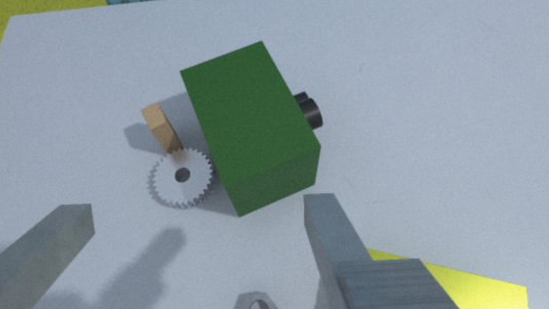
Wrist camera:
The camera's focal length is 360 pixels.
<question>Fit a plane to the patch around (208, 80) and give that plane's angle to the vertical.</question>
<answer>roughly 90°</answer>
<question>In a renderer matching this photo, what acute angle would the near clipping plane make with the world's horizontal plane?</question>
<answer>roughly 24°</answer>
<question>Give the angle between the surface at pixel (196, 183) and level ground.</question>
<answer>roughly 0°</answer>
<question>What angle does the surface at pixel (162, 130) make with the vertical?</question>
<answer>roughly 0°</answer>
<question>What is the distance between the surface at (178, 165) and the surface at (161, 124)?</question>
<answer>roughly 0.05 m</answer>
